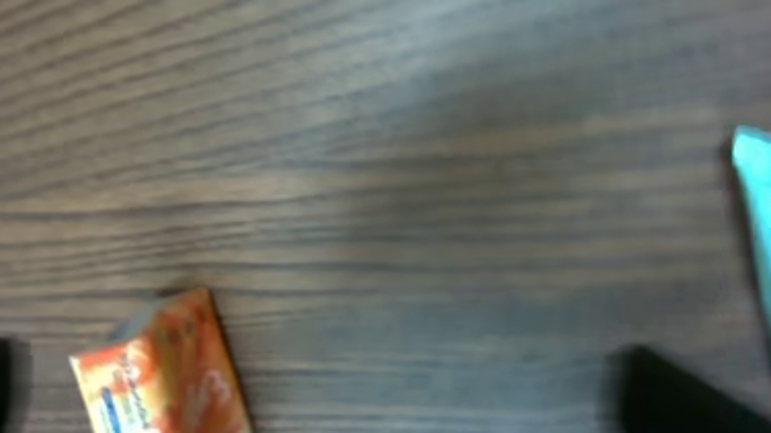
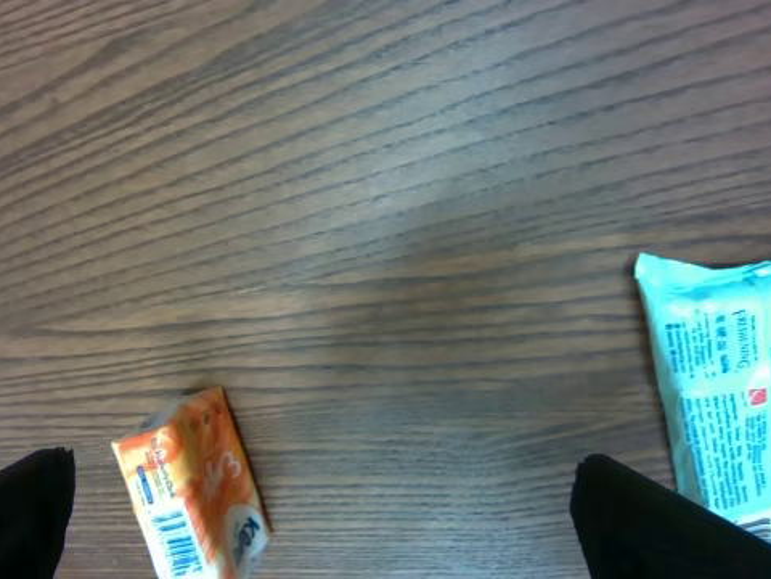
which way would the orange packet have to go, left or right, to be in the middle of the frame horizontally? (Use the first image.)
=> Right
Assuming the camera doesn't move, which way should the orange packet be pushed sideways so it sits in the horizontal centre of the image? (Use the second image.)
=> Right
